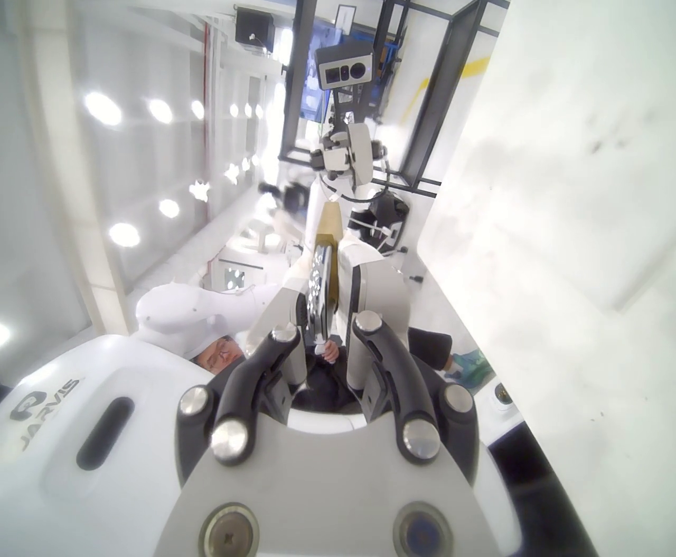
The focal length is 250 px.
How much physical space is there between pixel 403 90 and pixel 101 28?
397.5 cm

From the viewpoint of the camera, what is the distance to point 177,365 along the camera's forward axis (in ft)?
1.04

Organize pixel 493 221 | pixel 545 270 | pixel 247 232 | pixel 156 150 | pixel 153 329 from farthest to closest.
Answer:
pixel 247 232 > pixel 156 150 > pixel 153 329 > pixel 493 221 > pixel 545 270

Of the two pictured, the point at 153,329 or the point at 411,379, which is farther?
the point at 153,329

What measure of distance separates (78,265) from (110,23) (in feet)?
10.79

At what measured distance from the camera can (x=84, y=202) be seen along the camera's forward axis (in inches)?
124.84

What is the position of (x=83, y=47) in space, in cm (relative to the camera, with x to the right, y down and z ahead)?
(-315.7, -280.9, 273.8)

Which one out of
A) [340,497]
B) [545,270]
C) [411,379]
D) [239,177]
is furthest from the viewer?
[239,177]

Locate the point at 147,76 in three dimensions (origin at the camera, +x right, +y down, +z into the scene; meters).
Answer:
(-2.858, -2.960, 3.584)

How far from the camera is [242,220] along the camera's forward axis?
17.886ft

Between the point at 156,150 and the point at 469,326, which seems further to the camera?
the point at 156,150

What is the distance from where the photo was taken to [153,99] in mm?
3768

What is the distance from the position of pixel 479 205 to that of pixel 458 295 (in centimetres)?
14.3

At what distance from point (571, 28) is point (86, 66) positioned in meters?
4.91

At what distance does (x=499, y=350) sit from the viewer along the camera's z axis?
0.989 ft

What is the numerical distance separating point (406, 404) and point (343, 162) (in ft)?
0.82

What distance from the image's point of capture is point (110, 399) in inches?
9.54

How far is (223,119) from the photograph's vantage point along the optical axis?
489.3cm

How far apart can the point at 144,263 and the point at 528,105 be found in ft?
17.34

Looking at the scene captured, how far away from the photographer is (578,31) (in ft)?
0.81

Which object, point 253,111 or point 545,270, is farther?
point 253,111

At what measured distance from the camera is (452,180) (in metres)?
0.48

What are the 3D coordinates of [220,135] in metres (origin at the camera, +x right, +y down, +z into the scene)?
(-2.304, -2.707, 4.963)
